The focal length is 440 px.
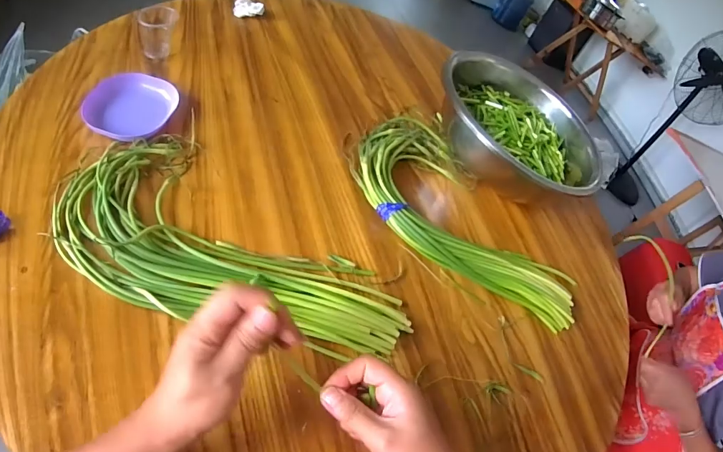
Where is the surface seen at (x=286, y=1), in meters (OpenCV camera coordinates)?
(-0.155, -0.510, 0.893)

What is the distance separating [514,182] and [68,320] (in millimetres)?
624

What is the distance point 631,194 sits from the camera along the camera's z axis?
3.336 metres

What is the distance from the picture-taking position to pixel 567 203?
0.795m

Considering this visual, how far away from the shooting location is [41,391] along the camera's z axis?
12.56 inches

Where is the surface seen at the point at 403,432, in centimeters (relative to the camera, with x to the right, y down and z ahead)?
(3.5, 15.7, 31.2)

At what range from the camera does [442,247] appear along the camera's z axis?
0.568m

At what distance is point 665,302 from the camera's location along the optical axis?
61.5 centimetres

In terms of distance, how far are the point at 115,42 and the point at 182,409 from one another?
0.660 metres

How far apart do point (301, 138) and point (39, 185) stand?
1.209 feet

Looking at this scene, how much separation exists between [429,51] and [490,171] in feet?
1.420

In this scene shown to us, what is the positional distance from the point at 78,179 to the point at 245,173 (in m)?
0.217

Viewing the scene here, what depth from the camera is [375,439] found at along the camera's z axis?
0.312m

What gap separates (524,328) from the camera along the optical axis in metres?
0.576

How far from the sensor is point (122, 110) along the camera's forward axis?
1.789 feet

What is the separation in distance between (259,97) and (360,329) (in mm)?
395

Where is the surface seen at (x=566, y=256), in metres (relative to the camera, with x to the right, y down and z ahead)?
(0.359, 0.046, 0.711)

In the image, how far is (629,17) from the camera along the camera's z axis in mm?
2529
